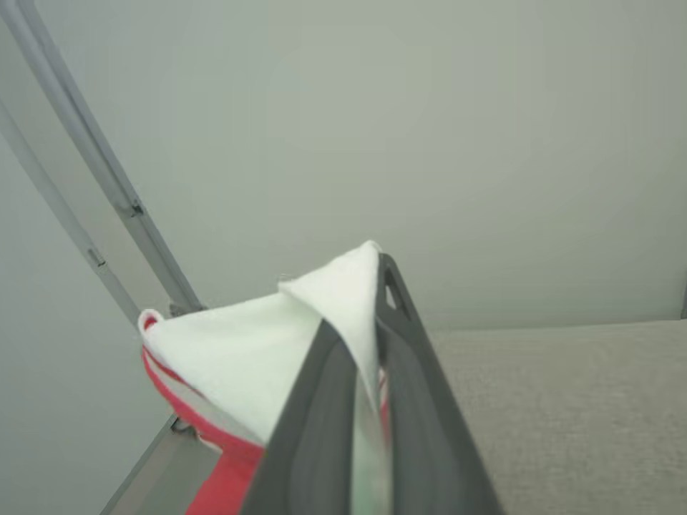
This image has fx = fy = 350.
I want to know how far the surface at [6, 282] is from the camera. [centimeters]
Maybe 52.9 cm.

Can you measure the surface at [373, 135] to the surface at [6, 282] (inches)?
That's roughly 23.6 in.

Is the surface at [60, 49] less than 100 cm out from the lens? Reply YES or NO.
YES.

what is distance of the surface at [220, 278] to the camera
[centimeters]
Roughly 78.5 cm.

